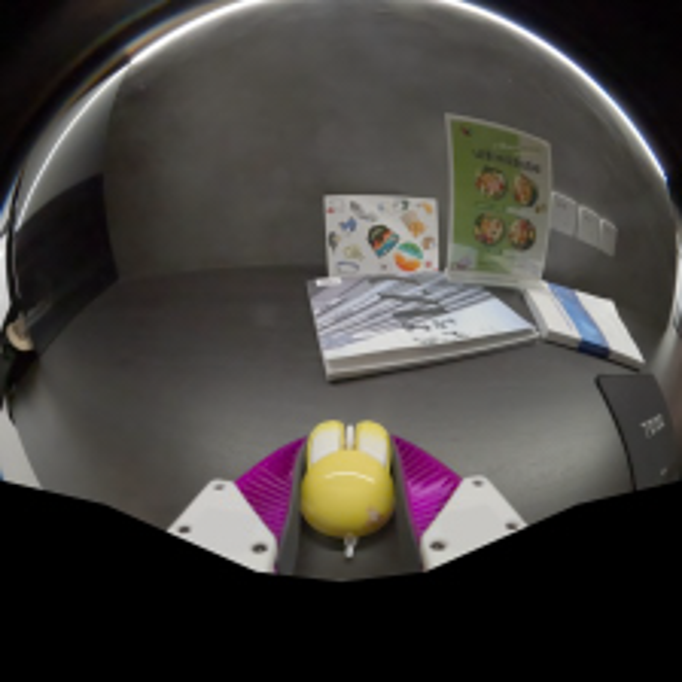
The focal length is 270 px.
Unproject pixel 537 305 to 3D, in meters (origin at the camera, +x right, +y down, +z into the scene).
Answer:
(0.329, -0.057, 0.354)

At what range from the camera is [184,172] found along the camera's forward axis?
0.426 meters

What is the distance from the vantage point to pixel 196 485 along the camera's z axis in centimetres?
16.3

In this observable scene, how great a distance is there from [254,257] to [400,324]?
1.230 ft

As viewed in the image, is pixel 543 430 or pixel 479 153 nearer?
pixel 543 430

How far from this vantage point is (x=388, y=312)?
352 millimetres

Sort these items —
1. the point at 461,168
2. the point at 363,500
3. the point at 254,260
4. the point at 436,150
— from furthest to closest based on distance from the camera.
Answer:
the point at 254,260 > the point at 436,150 > the point at 461,168 > the point at 363,500

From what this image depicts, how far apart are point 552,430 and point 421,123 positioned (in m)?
0.521

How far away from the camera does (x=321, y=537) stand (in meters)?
0.139

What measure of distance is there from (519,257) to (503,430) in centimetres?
35.8

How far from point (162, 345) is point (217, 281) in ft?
0.705

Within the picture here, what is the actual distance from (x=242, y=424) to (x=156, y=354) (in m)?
0.190

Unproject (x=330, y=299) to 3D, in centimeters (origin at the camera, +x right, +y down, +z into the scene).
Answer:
(-1.6, -5.8, 38.2)

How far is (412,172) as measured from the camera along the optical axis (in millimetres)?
411

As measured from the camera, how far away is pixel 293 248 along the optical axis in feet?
1.713

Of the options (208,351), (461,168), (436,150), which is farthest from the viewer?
(436,150)

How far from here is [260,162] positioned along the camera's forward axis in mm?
422

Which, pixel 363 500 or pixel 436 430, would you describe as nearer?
pixel 363 500

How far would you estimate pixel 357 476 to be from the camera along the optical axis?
11.4 centimetres

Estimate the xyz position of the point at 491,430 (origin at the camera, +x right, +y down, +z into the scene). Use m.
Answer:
(0.136, 0.082, 0.203)

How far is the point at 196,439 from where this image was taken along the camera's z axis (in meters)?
0.200

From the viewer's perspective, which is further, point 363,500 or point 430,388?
point 430,388

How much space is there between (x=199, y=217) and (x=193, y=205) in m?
0.035
